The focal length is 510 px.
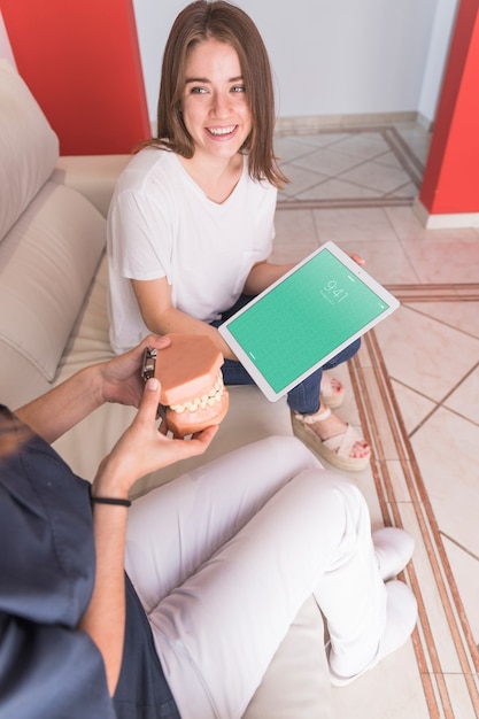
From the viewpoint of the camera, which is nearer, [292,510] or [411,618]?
[292,510]

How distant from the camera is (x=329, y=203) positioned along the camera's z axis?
2904 mm

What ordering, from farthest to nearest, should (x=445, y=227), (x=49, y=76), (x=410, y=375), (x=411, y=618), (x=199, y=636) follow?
(x=445, y=227)
(x=49, y=76)
(x=410, y=375)
(x=411, y=618)
(x=199, y=636)

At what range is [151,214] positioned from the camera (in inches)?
43.1

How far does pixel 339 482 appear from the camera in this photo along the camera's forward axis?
2.90 ft

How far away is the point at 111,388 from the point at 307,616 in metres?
0.51

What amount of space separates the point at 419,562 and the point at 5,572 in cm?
110

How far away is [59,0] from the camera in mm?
1954

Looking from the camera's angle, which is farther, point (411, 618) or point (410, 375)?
point (410, 375)

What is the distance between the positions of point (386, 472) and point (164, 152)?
1043 millimetres

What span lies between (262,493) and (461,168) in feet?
7.07

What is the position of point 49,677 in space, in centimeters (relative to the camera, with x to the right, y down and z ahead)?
(-16, 27, 45)

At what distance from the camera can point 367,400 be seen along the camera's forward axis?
1.72m

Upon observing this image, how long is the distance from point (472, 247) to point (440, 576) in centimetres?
175

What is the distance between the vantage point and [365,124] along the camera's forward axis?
3939 millimetres

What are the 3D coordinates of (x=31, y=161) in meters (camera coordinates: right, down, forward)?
(-0.58, -0.55, 1.42)

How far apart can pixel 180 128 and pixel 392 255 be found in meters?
1.55

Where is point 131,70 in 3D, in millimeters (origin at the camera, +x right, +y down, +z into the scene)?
(-447, -1196, 2131)

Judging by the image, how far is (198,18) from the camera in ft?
3.41

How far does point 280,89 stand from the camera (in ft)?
12.4

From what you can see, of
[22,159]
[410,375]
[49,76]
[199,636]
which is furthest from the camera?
[49,76]

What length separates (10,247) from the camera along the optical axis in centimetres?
130

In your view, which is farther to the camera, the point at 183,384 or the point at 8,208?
the point at 8,208
